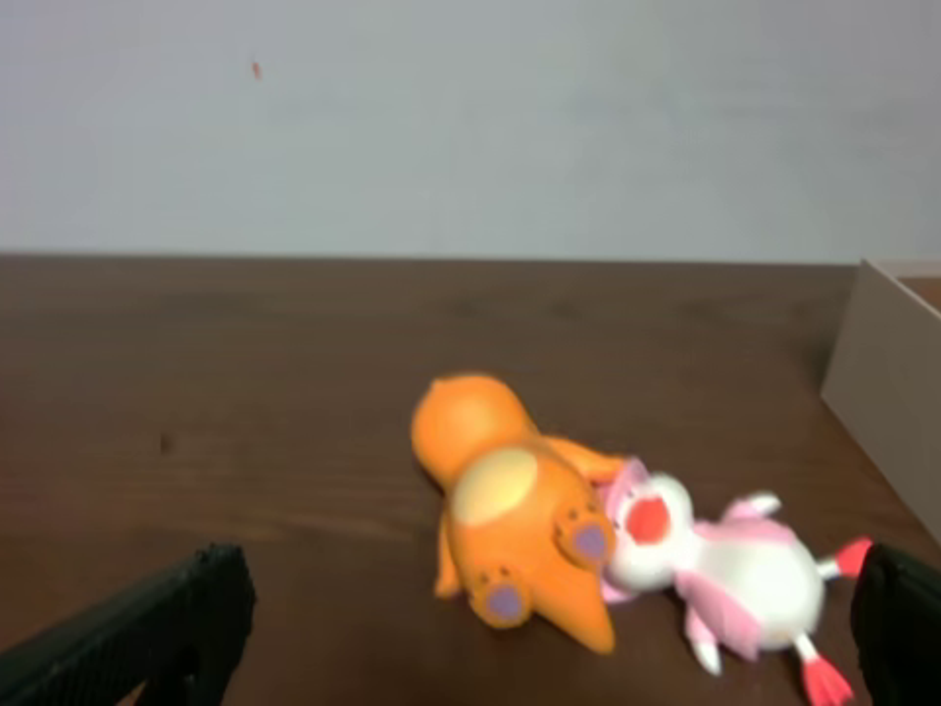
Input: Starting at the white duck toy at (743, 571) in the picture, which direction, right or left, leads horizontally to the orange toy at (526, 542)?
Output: left
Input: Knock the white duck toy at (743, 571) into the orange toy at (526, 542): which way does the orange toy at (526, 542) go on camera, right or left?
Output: left
